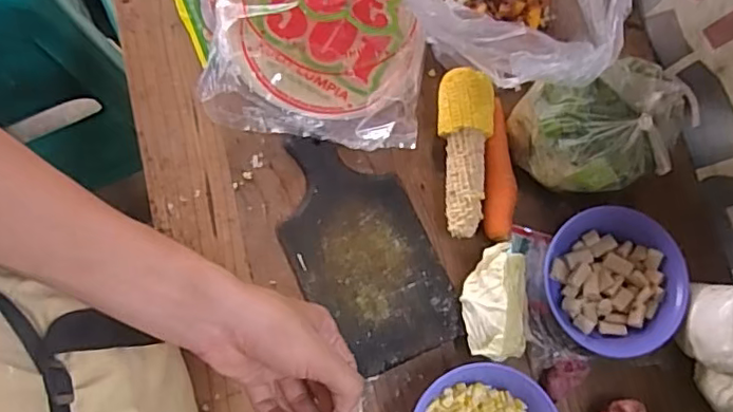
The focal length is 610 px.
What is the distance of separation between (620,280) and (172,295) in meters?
0.485

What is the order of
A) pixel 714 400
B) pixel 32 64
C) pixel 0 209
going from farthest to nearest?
pixel 32 64 > pixel 714 400 > pixel 0 209

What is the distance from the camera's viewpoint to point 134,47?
2.231 ft

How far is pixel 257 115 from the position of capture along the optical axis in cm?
65.9

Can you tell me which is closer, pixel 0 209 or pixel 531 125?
pixel 0 209

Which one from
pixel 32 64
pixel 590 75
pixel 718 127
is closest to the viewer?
pixel 590 75

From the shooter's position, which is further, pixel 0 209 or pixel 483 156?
pixel 483 156

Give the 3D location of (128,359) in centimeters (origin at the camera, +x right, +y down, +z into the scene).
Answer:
(-16.2, 10.4, 41.7)

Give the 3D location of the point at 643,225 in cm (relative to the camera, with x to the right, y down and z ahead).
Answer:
(29.3, 2.1, 64.8)

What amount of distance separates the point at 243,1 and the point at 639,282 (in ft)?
1.713

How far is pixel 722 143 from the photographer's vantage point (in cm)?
70.4

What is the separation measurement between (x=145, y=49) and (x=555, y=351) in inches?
21.47

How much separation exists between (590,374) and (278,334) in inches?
16.41

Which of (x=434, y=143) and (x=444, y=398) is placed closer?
(x=444, y=398)

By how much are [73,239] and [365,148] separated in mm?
352

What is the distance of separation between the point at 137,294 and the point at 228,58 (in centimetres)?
34.7

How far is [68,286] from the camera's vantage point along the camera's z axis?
0.370 meters

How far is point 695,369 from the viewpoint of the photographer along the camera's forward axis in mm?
653

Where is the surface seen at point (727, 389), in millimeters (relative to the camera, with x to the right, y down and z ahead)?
(361, 183, 613)

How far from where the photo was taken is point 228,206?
2.124 feet

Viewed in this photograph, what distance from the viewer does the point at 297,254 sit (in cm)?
63.4

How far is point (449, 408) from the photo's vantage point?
1.974 ft

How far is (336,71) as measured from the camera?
0.673 metres
